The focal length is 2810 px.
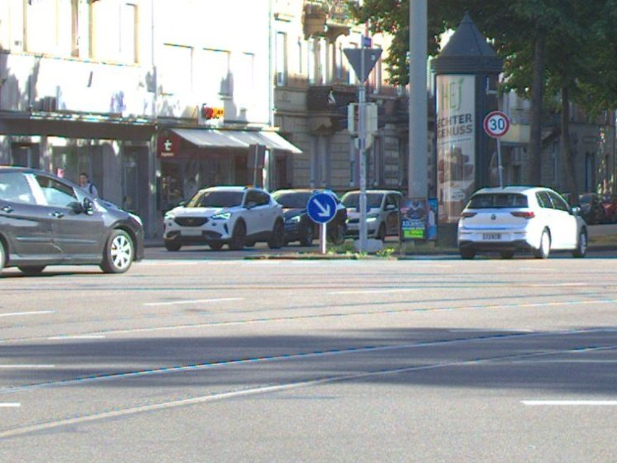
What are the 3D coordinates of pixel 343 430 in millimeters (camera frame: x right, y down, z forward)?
(190, 1072, 15272)

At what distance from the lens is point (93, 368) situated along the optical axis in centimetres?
1965

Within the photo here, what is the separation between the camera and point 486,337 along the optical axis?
22957mm

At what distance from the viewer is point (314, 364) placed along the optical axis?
19.8 m

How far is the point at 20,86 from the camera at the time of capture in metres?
76.9

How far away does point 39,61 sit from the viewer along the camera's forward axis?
7773cm

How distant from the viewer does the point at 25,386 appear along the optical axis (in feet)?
59.4

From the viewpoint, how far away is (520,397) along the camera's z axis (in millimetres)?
17450

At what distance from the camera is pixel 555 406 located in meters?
16.8

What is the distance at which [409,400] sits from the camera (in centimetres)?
1714

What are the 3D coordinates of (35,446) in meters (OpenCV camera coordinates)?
(-1.38, 1.08, 14.27)
